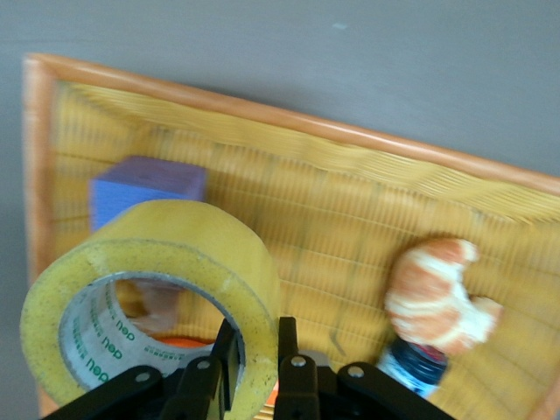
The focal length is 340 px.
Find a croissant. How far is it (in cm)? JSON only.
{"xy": [437, 293], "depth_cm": 25.0}
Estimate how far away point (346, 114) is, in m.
0.259
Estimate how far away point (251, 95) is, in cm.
25.8
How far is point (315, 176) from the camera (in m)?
0.268
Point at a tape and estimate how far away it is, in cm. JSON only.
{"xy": [166, 262], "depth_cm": 11.8}
